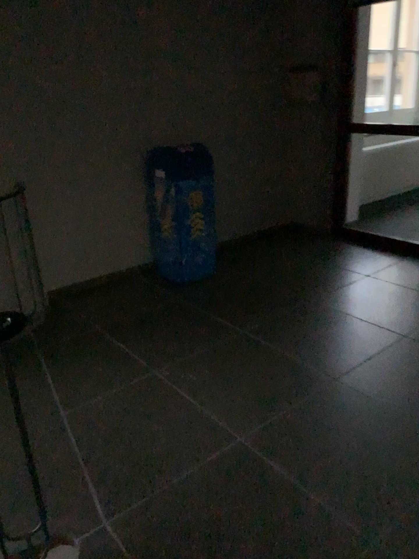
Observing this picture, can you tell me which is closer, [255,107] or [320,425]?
[320,425]

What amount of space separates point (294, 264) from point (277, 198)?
113 cm

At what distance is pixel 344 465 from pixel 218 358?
1012 mm

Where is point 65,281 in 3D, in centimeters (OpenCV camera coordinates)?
(-115, 7, 377)

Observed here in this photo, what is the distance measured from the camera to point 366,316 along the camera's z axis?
3.12 meters

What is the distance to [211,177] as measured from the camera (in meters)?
4.21

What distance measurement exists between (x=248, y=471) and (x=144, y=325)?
4.80 ft

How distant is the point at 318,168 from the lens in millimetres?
4672

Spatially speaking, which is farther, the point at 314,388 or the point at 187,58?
the point at 187,58

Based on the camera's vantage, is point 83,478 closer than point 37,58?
Yes

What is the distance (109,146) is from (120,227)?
2.16ft

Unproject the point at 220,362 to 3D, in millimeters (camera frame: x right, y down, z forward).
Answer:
(68, 515, 2703)

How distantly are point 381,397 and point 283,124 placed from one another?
324 cm

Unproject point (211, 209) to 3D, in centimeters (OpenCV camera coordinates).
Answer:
(3, -52, 380)

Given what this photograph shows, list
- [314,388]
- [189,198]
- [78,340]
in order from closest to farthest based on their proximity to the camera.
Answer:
[314,388], [78,340], [189,198]

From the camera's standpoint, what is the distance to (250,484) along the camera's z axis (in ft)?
6.09

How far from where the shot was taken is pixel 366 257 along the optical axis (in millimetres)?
4129

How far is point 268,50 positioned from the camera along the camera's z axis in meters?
4.40

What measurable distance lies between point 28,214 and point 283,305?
1965mm

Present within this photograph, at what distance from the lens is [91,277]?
3910 mm

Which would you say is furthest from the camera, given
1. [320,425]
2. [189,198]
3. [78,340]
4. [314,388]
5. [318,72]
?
[318,72]

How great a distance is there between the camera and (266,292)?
11.7ft

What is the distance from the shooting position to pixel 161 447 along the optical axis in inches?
81.9
